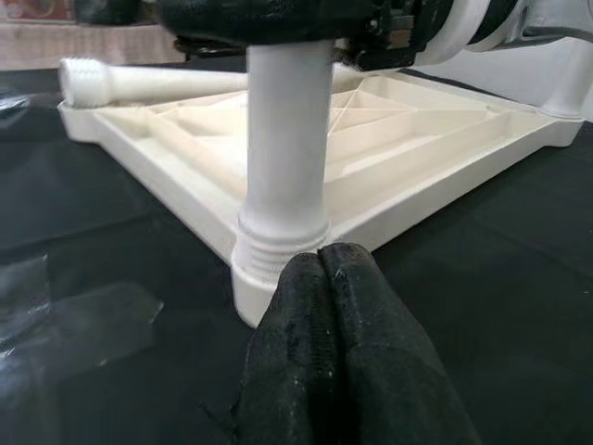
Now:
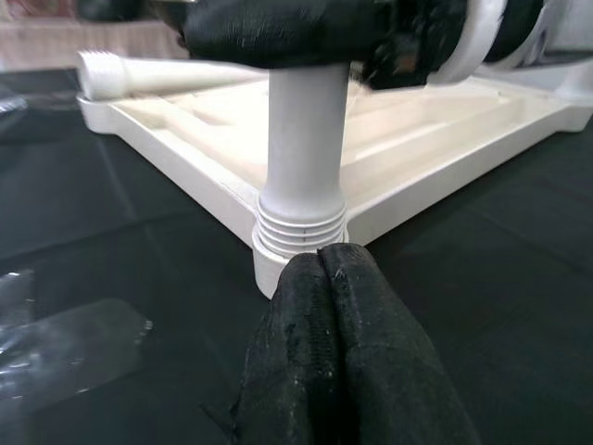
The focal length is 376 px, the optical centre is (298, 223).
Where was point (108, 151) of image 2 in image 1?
[89, 160]
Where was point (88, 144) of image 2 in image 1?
[68, 151]
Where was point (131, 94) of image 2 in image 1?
[114, 101]
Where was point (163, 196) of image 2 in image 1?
[138, 208]
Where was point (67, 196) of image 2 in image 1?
[39, 206]
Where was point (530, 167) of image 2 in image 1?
[514, 185]
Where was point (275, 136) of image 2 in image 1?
moved
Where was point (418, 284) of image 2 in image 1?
hidden
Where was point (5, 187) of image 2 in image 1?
out of view
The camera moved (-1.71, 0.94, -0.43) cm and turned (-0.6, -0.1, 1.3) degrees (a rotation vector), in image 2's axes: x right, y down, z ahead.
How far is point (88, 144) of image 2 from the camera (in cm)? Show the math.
Match in image 1: (68, 151)
Lens distortion: small
Corrected for the turn = (68, 151) rotated by (0.6, 0.1, -1.3) degrees = (67, 152)
Disparity in x = 67 - 88 = -21 px
Pixels from centre = 67 - 298 = -231 px
Depth = (focal length * move right - pixels from centre * move ahead) / disparity = (376 * (-1.71) - (-231) * (-0.43)) / (-21) = (-642.96 - 99.33) / (-21) = -742.29 / (-21) = 35.3 cm
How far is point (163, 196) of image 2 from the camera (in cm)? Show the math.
Match in image 1: (138, 208)
Lens distortion: small
Corrected for the turn = (138, 208) rotated by (0.6, 0.1, -1.3) degrees = (138, 208)
Disparity in x = 138 - 163 = -25 px
Pixels from centre = 138 - 298 = -160 px
Depth = (focal length * move right - pixels from centre * move ahead) / disparity = (376 * (-1.71) - (-160) * (-0.43)) / (-25) = (-642.96 - 68.8) / (-25) = -711.76 / (-25) = 28.5 cm
